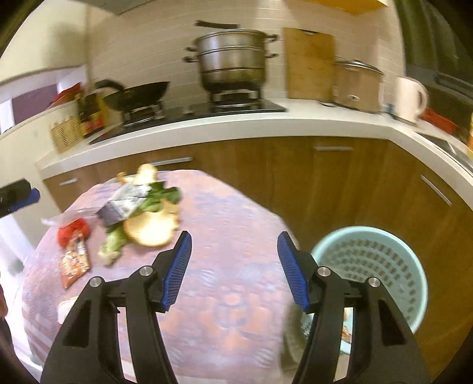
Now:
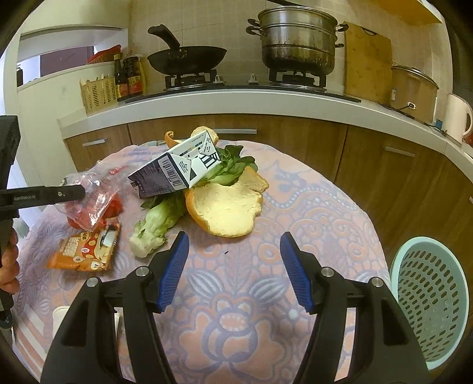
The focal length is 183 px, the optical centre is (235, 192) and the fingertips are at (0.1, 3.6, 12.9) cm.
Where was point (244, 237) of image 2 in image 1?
[164, 245]
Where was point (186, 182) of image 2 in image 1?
[124, 216]
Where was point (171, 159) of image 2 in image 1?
[112, 205]
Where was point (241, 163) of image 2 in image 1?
[167, 193]
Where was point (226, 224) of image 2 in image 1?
[151, 238]
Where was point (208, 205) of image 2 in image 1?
[141, 227]
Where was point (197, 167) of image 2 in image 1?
[129, 205]
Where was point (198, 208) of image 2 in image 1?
[133, 230]
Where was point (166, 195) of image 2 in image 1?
[118, 224]
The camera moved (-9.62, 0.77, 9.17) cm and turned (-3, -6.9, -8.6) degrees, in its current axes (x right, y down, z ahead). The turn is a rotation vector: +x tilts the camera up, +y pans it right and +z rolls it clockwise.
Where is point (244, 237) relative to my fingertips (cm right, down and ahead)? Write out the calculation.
In image 1: (164, 245)
Lens distortion: too large to triangulate
Depth ≈ 18.6 cm
Right of the camera = (x - centre x) × depth / focal length = (244 - 235) × 18.6 / 183 = 0.9 cm
Down from the camera = (y - centre y) × depth / focal length = (237 - 192) × 18.6 / 183 = 4.6 cm
From the fingertips = (right, down, depth) - fingertips = (0.9, 4.6, 18.6) - (0.1, 3.6, 12.9) = (0.8, 1.0, 5.7) cm
Would closing now pinch that exact spot? no
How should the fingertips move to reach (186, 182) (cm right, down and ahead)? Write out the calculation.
In image 1: (124, 216)
Lens distortion: too large to triangulate
Depth ≈ 15.5 cm
Right of the camera = (x - centre x) × depth / focal length = (186 - 235) × 15.5 / 183 = -4.2 cm
Down from the camera = (y - centre y) × depth / focal length = (182 - 192) × 15.5 / 183 = -0.8 cm
From the fingertips = (right, down, depth) - fingertips = (-4.2, -0.8, 15.5) - (0.1, 3.6, 12.9) = (-4.3, -4.4, 2.6) cm
Would closing now pinch that exact spot? no
